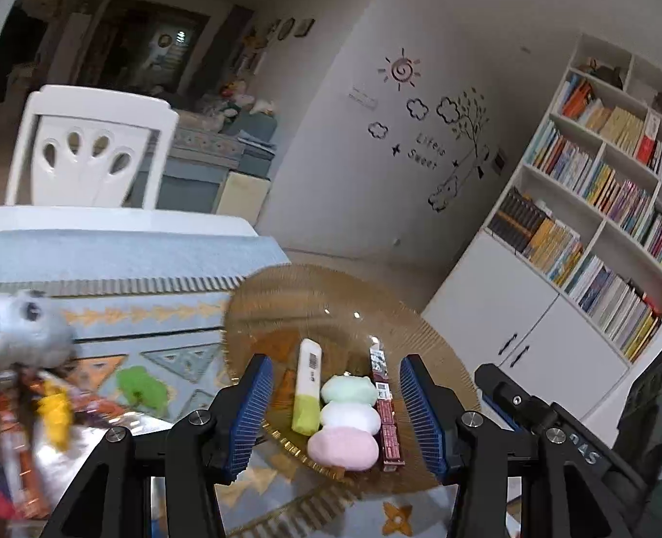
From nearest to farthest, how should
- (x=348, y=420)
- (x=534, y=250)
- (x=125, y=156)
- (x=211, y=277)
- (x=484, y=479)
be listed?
(x=484, y=479), (x=348, y=420), (x=211, y=277), (x=125, y=156), (x=534, y=250)

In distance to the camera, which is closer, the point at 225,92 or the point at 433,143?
the point at 433,143

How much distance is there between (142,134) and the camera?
0.470m

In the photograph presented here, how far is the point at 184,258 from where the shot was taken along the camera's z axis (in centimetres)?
36.2

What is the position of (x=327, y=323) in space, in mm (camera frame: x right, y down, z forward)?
(-4, 64, 349)

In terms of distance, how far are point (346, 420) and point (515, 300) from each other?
1258 mm

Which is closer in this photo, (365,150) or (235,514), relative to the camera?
(235,514)

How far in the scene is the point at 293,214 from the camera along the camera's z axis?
7.016 ft

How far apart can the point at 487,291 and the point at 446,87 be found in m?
1.812

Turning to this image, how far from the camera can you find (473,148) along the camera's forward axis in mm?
2655

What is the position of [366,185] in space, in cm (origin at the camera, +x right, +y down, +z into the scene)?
(27.8, -66.7, 231.6)

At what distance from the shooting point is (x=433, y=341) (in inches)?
13.53

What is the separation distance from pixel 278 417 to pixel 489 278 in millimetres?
1318

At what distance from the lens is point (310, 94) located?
1.697 metres

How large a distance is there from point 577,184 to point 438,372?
1306 millimetres

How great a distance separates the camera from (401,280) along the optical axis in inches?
114.00

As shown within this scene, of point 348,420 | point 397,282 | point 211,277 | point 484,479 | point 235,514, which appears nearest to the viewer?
point 484,479

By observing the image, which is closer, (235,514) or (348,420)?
(235,514)

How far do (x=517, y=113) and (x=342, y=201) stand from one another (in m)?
2.448

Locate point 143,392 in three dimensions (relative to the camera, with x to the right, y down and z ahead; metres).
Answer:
(-0.141, 0.090, 0.177)

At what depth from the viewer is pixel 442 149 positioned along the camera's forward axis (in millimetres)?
2458

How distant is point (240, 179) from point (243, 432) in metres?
1.842

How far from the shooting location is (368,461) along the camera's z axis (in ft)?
0.625
